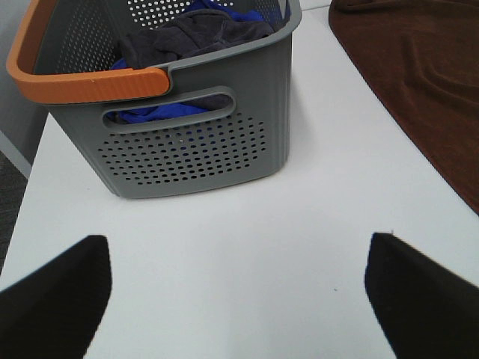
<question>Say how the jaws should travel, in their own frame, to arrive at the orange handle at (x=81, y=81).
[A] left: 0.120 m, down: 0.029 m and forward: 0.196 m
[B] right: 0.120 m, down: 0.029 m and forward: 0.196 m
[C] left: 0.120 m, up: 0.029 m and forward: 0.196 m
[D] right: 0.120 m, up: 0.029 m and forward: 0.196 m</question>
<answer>C</answer>
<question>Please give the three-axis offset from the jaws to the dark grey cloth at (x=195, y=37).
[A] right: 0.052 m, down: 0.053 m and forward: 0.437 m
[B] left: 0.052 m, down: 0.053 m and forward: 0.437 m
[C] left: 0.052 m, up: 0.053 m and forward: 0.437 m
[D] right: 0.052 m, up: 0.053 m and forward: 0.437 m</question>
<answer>C</answer>
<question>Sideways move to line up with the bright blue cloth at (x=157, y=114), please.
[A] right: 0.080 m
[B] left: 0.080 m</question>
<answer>B</answer>
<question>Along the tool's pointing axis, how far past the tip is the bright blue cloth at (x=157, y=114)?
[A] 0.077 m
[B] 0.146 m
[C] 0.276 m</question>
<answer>C</answer>
